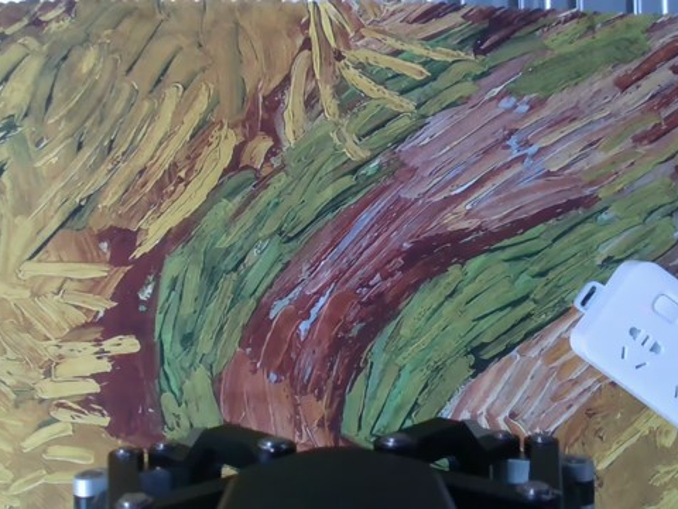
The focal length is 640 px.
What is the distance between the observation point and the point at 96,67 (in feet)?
1.384

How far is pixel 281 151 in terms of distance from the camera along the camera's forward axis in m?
0.424

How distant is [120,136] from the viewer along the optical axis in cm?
42.3

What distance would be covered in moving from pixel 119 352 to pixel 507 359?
0.258 metres

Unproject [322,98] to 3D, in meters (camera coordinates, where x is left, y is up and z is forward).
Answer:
(0.011, 0.104, 0.424)

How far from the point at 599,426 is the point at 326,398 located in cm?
18.3

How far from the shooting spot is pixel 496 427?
1.399 ft

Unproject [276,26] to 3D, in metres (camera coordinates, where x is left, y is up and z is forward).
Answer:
(0.042, 0.151, 0.424)

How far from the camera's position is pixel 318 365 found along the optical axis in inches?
16.74

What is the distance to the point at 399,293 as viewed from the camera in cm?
42.5

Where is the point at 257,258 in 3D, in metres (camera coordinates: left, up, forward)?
(0.054, -0.002, 0.424)

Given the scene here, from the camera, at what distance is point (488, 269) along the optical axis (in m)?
0.426

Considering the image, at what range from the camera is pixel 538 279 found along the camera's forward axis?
426 mm

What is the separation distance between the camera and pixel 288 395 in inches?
16.74

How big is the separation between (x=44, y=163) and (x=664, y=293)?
0.406 metres

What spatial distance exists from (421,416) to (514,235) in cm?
13.6

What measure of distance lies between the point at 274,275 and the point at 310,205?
52mm

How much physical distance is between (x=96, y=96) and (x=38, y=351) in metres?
0.171
